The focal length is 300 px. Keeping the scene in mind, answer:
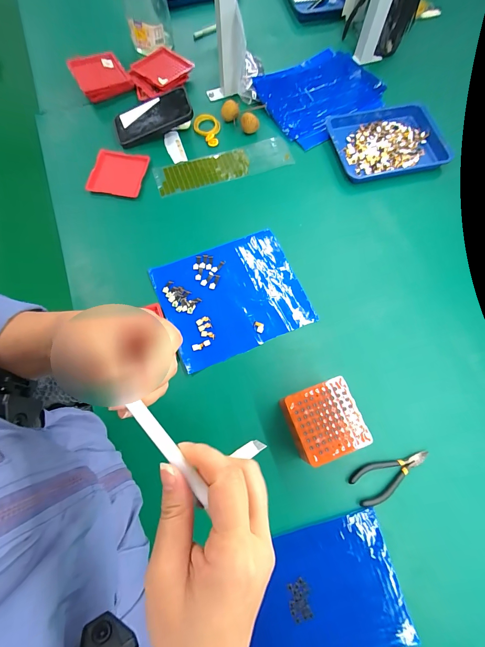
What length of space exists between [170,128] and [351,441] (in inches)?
25.31

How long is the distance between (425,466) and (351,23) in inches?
37.01

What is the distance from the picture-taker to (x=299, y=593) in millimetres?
371

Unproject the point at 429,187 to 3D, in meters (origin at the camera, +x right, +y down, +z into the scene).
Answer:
(0.363, -0.264, 0.579)

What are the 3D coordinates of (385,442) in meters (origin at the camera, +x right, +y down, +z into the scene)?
(0.204, 0.171, 0.428)

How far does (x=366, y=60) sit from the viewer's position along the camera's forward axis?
676 millimetres

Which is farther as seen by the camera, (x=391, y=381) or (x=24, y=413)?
(x=391, y=381)

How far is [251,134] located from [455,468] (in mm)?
680

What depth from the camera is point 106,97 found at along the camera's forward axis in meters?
0.625

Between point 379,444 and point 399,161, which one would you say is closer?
point 379,444

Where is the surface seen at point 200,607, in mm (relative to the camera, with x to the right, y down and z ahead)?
(-19, 129, 136)

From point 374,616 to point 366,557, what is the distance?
5.9cm

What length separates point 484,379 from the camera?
45.9 centimetres

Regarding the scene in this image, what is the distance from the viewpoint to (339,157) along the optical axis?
589 millimetres

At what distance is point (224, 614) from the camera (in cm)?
13.4

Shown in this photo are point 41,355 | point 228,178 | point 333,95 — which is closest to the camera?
point 41,355

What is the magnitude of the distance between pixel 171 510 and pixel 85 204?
0.563m

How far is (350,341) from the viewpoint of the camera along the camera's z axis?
18.32 inches

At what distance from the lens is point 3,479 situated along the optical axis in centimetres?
18.1

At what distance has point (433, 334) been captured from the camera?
47.4cm

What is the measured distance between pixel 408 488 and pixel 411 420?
9.3cm

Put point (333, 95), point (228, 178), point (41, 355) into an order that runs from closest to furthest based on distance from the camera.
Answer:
point (41, 355)
point (228, 178)
point (333, 95)

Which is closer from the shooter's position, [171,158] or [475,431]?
[475,431]
